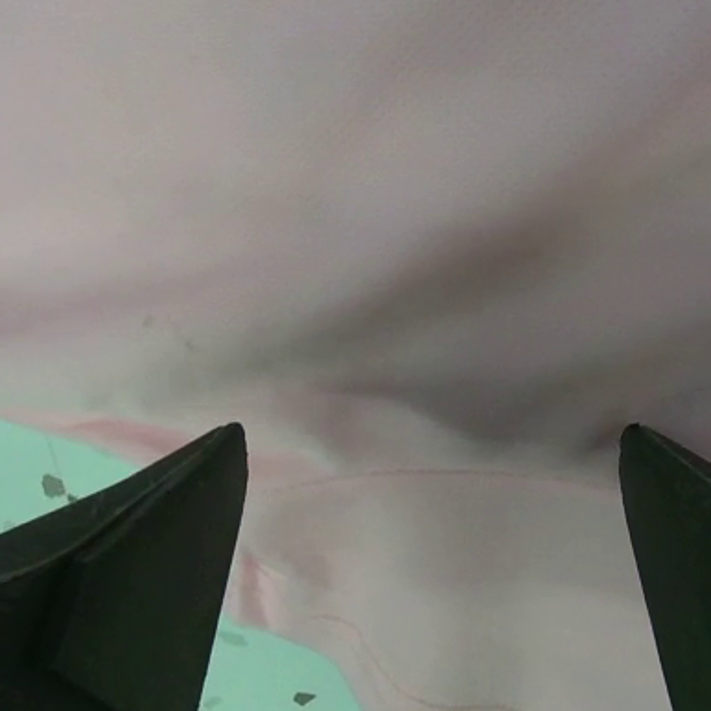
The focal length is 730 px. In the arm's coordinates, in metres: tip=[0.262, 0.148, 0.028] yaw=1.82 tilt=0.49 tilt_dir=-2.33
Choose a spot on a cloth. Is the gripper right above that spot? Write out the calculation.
Cloth: at (437, 194)
Spot straight below the gripper: (452, 406)
Error right in the image ≈ -0.003 m
Error up in the image ≈ 0.048 m
Image right, in the arm's axes = (cos(yaw), sin(yaw)) = (cos(1.82), sin(1.82)) = (-0.247, 0.969)
Image up, in the arm's axes = (-sin(yaw), cos(yaw)) = (-0.969, -0.247)
Move = error right × image right + error up × image up = -0.003 × (-0.247, 0.969) + 0.048 × (-0.969, -0.247) = (-0.046, -0.015) m
New position = tip + move = (0.262, 0.148) + (-0.046, -0.015) = (0.216, 0.133) m
Length of the move = √((-0.046)² + (-0.015)²) = 0.048 m
Lined up (within 0.02 m)? 0.048 ≥ 0.02, so no
